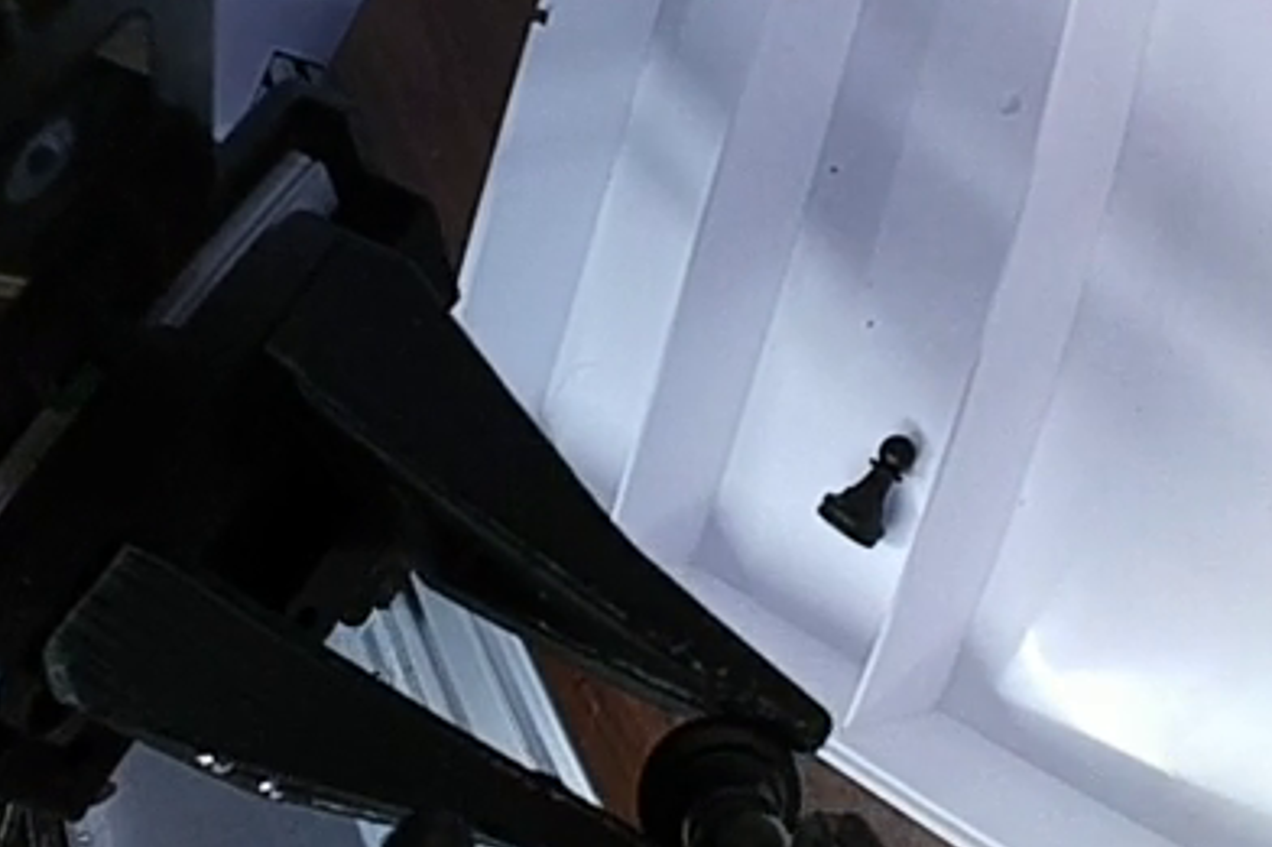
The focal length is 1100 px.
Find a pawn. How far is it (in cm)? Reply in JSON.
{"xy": [851, 514], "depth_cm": 22.8}
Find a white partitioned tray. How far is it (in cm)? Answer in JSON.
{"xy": [1085, 69], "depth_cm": 19.2}
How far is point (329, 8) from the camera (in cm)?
57.1
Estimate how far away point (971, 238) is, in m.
0.23
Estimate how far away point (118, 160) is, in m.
0.08
